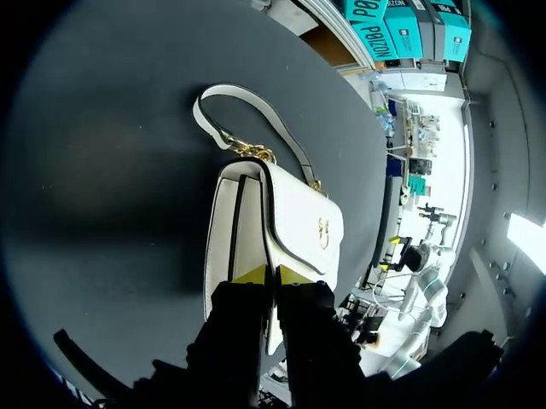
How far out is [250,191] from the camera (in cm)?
13.2

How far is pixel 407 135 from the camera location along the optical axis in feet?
11.436

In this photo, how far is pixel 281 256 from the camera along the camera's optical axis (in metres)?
0.116

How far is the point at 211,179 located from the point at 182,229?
0.053m

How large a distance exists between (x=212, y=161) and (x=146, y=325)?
0.610 feet

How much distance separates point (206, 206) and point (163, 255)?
0.061 meters

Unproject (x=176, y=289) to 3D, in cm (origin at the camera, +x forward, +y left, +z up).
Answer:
(14.5, 9.5, -8.5)

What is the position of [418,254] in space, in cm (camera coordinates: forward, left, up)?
(45.4, -50.3, -17.7)

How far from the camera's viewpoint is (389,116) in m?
3.205

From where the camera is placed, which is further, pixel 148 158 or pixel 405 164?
pixel 405 164

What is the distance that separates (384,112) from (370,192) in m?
4.014

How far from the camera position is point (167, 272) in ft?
0.454

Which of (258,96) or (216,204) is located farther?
(258,96)

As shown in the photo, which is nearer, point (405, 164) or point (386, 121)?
point (386, 121)

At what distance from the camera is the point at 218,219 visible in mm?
141

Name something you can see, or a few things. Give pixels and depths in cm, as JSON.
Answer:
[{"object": "white leather flap handbag", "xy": [290, 231], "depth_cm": 12.1}]

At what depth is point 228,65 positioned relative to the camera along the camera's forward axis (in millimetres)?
146

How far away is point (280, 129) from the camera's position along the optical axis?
211 millimetres
